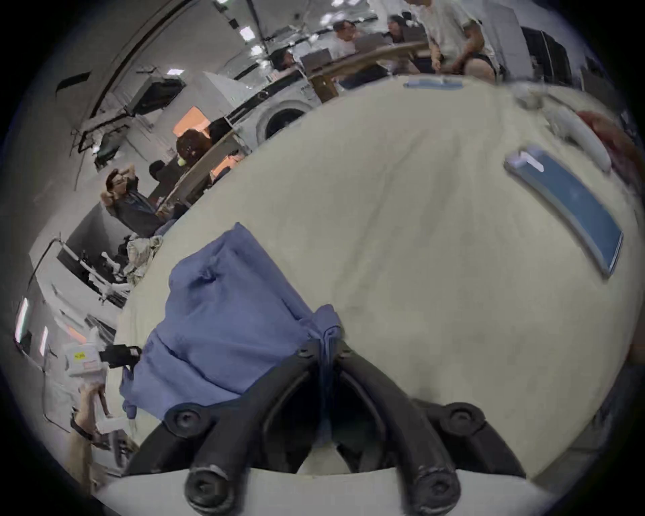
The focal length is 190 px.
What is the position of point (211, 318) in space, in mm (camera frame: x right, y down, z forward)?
(-114, 61, 169)

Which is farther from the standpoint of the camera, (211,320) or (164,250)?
(164,250)

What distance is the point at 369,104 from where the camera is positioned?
38.0 cm

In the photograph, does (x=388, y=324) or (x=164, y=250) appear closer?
(x=388, y=324)

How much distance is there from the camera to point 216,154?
1109mm

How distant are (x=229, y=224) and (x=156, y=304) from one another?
0.299 metres

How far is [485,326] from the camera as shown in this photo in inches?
3.16

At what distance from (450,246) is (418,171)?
9.7 centimetres

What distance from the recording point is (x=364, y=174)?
20.6cm

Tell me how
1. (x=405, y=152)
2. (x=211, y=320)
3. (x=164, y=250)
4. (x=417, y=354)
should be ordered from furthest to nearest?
1. (x=164, y=250)
2. (x=405, y=152)
3. (x=211, y=320)
4. (x=417, y=354)

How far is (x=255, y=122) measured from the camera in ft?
3.261

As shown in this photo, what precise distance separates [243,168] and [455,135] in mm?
665

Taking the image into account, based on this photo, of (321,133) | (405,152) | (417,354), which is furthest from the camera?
(321,133)

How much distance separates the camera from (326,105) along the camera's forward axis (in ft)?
2.158

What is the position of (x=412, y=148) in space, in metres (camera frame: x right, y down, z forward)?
(0.110, -0.134, 0.192)

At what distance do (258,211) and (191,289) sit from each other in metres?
0.158

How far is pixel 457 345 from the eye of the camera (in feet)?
0.276

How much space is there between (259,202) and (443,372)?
1.096 ft

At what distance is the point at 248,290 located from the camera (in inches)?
6.78

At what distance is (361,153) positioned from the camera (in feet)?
0.783

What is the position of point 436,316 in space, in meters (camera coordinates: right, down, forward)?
(0.069, 0.035, 0.099)

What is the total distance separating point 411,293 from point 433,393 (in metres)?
0.065

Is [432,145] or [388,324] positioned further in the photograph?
[432,145]
